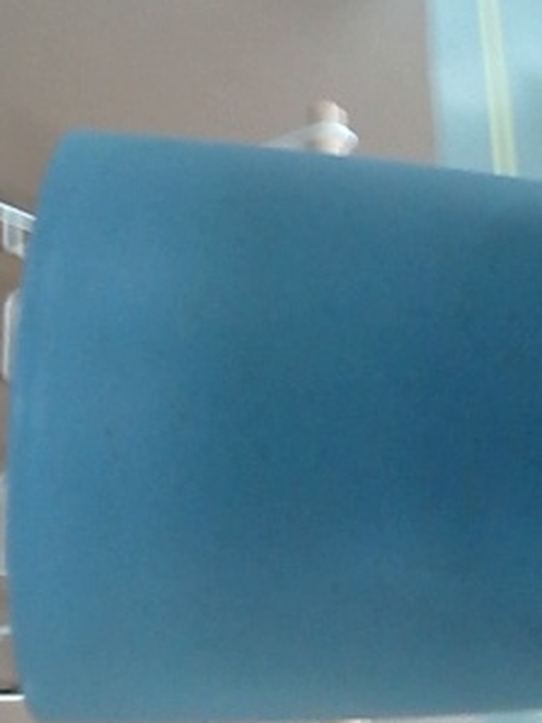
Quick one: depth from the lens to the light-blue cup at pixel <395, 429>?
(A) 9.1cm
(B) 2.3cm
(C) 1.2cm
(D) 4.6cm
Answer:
A
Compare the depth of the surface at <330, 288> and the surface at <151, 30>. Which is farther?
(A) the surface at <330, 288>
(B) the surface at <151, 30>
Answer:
B
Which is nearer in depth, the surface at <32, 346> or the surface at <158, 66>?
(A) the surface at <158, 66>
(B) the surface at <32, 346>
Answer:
B
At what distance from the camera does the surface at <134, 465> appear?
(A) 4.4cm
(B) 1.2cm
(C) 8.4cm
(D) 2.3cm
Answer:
C
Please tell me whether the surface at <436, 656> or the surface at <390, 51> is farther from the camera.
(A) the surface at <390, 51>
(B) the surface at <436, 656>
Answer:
A
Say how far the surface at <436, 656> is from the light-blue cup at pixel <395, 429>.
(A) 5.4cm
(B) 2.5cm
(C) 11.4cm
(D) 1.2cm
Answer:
B
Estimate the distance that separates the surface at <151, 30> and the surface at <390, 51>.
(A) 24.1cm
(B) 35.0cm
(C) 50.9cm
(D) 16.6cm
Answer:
B
